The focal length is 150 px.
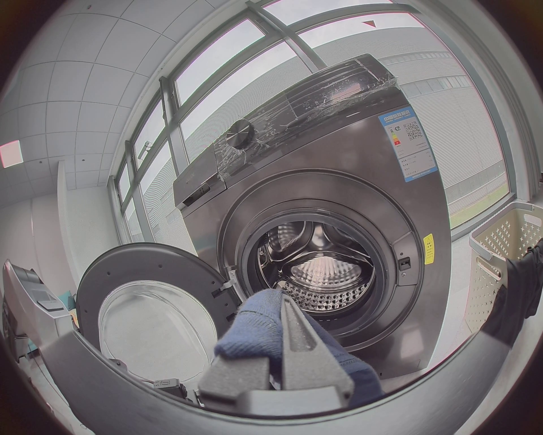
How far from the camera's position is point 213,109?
1171mm

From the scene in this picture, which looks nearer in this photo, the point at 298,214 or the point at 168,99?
the point at 298,214

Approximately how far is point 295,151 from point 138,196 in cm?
297.9

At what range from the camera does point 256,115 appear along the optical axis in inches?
9.68

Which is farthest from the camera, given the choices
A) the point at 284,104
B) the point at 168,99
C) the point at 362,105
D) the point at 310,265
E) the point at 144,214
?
the point at 144,214

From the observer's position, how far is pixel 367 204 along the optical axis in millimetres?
209

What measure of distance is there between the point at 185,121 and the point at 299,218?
185.7 cm

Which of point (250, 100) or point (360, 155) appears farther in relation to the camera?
point (250, 100)

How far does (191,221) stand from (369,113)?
0.464 metres

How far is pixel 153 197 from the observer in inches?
72.22

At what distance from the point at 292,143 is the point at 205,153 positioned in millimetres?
218

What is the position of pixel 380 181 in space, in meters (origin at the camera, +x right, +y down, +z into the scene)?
(0.164, -0.053, 0.190)

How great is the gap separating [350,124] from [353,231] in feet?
0.560

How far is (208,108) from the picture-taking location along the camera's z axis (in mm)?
1191

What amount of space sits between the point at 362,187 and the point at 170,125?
6.391 ft

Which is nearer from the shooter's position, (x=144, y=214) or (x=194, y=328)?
(x=194, y=328)

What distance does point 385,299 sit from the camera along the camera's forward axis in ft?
0.711

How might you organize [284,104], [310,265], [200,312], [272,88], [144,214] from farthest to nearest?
[144,214] → [272,88] → [310,265] → [200,312] → [284,104]

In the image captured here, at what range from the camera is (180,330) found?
227mm

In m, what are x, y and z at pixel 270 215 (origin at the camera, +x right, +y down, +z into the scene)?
(-0.006, -0.002, 0.286)

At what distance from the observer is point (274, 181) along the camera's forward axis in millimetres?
263

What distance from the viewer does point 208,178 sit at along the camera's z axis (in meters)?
0.308

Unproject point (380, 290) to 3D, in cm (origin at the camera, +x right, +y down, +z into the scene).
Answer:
(20.2, 13.9, 22.0)
